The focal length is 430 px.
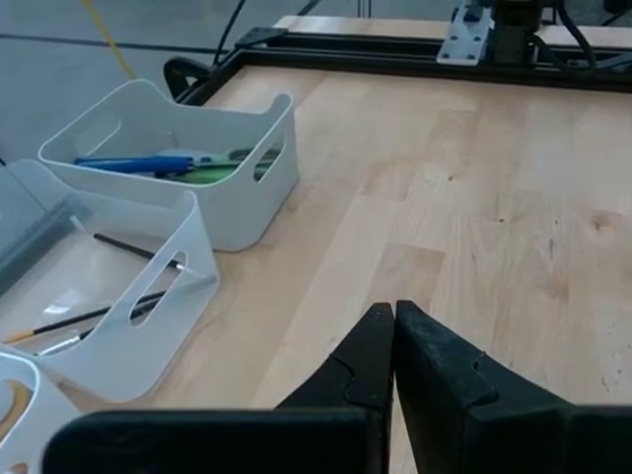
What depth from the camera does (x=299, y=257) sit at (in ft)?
1.197

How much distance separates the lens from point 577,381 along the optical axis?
25.6 cm

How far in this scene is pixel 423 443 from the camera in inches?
2.95

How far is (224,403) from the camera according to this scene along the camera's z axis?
288 mm

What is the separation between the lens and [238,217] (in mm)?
353

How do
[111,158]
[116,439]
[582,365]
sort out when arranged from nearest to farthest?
[116,439] → [582,365] → [111,158]

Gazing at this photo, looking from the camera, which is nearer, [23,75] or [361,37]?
[361,37]

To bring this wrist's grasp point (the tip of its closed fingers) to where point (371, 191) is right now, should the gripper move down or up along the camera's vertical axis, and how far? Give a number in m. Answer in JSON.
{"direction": "up", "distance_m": 0.064}

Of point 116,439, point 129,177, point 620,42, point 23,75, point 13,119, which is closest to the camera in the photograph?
point 116,439

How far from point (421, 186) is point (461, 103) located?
0.155 m

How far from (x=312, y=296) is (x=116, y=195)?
180 millimetres

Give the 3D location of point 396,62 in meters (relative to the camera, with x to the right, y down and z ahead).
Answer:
(0.105, -0.226, 0.546)

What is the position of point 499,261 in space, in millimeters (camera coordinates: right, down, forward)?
(146, 19, 329)

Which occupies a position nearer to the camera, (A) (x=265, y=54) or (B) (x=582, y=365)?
(B) (x=582, y=365)

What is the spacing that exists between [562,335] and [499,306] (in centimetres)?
4.5

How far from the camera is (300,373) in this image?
294 mm

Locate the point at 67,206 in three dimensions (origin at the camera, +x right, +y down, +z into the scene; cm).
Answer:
(-22.8, -2.8, 40.9)

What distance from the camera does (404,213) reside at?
1.251 feet

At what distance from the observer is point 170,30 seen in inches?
125.91

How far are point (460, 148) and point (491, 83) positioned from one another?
0.460ft

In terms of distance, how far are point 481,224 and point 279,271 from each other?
0.579 feet

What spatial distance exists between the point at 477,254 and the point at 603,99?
11.11 inches

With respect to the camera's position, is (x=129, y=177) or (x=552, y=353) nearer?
(x=552, y=353)

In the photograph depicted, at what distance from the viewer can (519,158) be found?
0.408 m

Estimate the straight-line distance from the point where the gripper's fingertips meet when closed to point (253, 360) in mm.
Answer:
218

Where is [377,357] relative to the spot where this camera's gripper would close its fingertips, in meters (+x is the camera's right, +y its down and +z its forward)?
(-0.008, 0.001, -0.035)

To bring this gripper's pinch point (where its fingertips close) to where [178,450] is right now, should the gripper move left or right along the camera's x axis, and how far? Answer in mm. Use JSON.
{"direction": "left", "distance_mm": 30}
